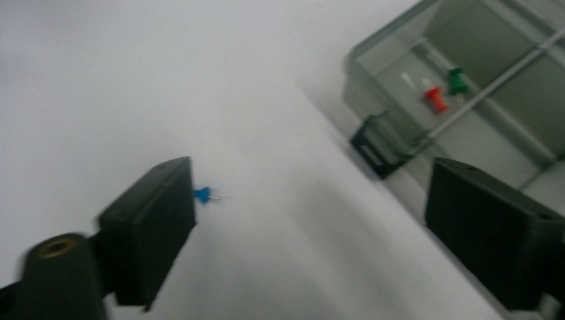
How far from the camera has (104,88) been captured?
175 mm

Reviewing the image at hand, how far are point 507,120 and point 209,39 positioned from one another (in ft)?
0.574

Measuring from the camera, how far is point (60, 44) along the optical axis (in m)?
0.186

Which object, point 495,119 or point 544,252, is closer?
point 544,252

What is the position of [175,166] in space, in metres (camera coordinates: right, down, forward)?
(-0.030, 0.002, 0.083)

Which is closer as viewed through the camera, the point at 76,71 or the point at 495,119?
the point at 495,119

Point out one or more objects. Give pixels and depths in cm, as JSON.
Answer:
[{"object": "green pin", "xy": [456, 80], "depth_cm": 15.6}, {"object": "red pin", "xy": [436, 99], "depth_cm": 15.7}]

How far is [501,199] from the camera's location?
2.48 inches

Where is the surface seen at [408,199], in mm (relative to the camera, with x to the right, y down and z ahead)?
(64, 19, 146)

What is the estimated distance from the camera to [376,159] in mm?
142

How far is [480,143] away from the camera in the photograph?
0.151m

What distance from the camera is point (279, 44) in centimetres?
17.6

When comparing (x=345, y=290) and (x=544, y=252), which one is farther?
(x=345, y=290)

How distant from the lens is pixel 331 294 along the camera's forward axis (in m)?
0.137

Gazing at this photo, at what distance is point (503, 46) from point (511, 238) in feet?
0.368

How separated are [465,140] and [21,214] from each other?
0.243 metres

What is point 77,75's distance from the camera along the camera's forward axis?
0.586 ft

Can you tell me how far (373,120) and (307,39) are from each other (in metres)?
0.079
